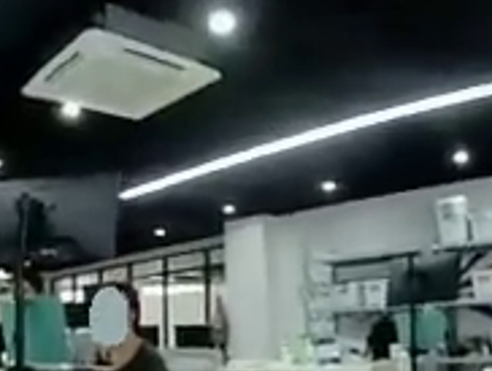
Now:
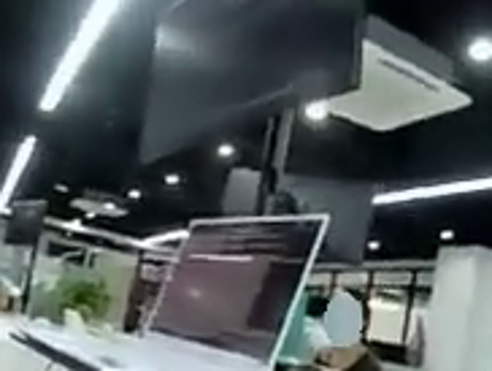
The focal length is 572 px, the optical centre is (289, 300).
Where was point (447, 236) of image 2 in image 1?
[229, 211]
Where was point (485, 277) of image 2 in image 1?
[274, 244]
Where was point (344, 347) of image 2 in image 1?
[119, 343]
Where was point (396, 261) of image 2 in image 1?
[188, 243]
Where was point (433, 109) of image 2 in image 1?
[186, 89]
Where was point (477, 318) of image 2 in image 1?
[273, 285]
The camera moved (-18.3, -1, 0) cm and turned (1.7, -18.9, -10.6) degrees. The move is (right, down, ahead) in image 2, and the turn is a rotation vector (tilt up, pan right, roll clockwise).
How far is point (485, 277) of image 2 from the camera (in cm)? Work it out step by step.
In image 1: (274, 244)
Lens distortion: too large to triangulate
Depth ≈ 556.0 cm
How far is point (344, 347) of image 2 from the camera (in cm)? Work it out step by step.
In image 1: (119, 343)
Lens distortion: too large to triangulate
Depth ≈ 234.6 cm
